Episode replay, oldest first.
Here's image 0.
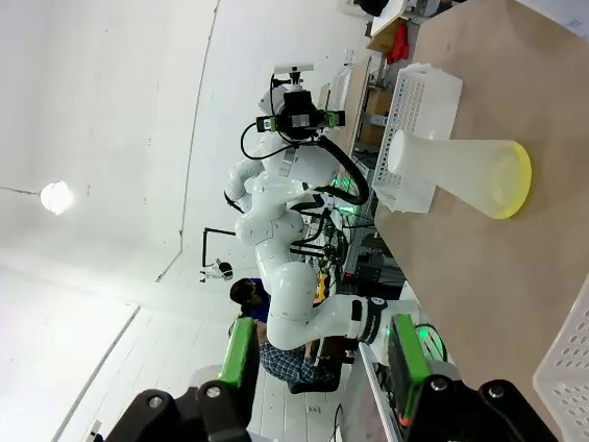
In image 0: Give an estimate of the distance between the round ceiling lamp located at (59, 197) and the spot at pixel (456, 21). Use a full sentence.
The estimated distance from the spot at pixel (456, 21) to the round ceiling lamp located at (59, 197) is 13.7 feet.
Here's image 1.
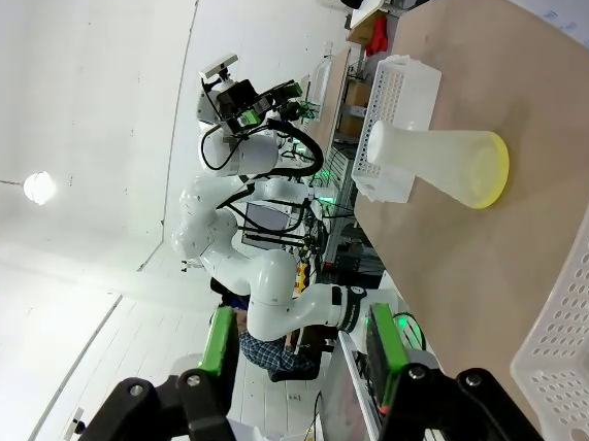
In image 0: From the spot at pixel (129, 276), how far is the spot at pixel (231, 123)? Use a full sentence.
Between the spot at pixel (129, 276) and the spot at pixel (231, 123), the distance is 7.1 feet.
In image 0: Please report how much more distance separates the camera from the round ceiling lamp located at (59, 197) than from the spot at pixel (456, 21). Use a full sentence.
Behind the spot at pixel (456, 21), at a greater camera distance, sits the round ceiling lamp located at (59, 197), by 9.7 feet.
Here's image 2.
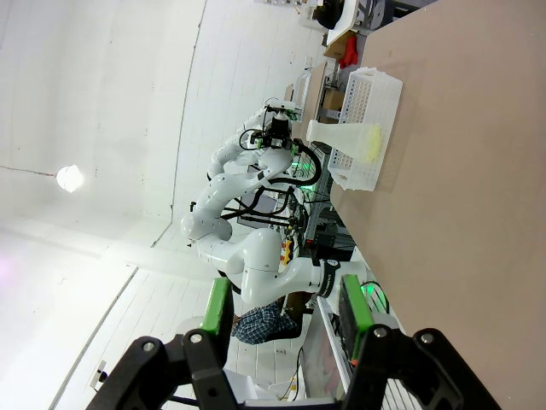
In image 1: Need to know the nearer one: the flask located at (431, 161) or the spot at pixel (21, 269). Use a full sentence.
Looking at the flask located at (431, 161) and the spot at pixel (21, 269), the camera sits closer to the flask located at (431, 161).
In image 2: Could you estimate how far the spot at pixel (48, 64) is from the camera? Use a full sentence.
The distance between the lens and the spot at pixel (48, 64) is 11.8 feet.
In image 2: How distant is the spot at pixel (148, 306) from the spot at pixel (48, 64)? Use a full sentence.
The direct distance between the spot at pixel (48, 64) and the spot at pixel (148, 306) works out to 13.3 feet.
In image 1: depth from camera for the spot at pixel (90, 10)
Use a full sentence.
The range from the camera to the spot at pixel (90, 10) is 11.6 feet.
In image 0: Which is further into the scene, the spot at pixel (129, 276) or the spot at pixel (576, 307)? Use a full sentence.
Of the two, the spot at pixel (129, 276) and the spot at pixel (576, 307), the farther is the spot at pixel (129, 276).
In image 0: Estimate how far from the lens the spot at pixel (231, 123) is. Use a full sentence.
The camera is separated from the spot at pixel (231, 123) by 14.1 feet.
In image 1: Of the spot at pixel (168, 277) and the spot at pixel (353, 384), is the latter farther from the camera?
nope
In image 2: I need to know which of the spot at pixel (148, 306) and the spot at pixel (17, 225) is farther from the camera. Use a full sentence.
Comparing the spot at pixel (17, 225) and the spot at pixel (148, 306), the more distant object is the spot at pixel (17, 225).
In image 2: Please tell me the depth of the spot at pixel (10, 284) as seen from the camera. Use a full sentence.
The range from the camera to the spot at pixel (10, 284) is 8.8 feet.
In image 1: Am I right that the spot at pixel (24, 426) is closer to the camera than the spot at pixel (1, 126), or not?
yep
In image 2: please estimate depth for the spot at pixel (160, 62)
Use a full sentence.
In camera coordinates, the spot at pixel (160, 62) has a depth of 12.6 feet.
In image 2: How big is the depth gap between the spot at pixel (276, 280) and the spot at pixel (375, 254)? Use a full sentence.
The distance from the camera to the spot at pixel (276, 280) exceeds that to the spot at pixel (375, 254) by 1.0 feet.
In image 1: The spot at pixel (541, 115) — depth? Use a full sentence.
The estimated depth of the spot at pixel (541, 115) from the camera is 1.2 feet.
